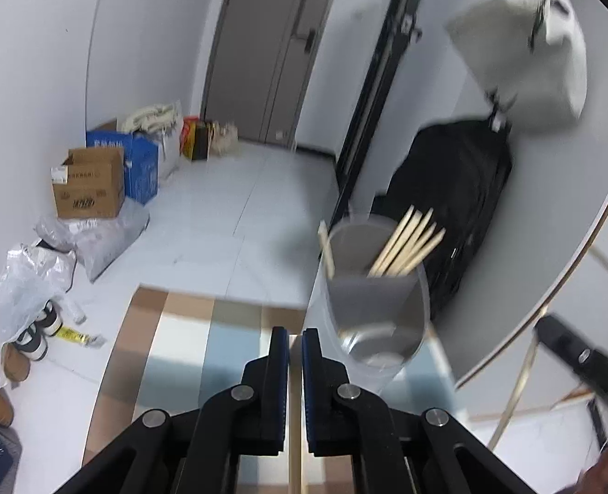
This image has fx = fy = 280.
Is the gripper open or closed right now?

The gripper is nearly closed, with its two black fingers on either side of a thin wooden stick.

Estimate depth: the cup near 379,304. Measure in cm.

25.8 cm

How far back from the lens is the grey door near 266,46? Measure in cm.

182.8 cm

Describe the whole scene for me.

A grey holder with two compartments stands on a checked surface in brown, white and blue, with several light wooden sticks in it. Behind it is a white floor leading to a grey door, with boxes, plastic bags and shoes along the left wall. A black item and a pale bag hang on the right.

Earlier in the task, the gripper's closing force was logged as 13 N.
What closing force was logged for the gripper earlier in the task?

The logged closing force was 13 N.

Please report the distance between the lens and the surface at 134,116. Measure in cm.

107.4 cm

i need the depth for the surface at 122,92
Measure in cm.

103.6 cm

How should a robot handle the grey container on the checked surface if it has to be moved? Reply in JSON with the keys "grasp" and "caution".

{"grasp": "hold one wall of the container by its rim, or lift it by the sides if the gripper opens wide enough", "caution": "keep it upright so the sticks inside do not fall out"}

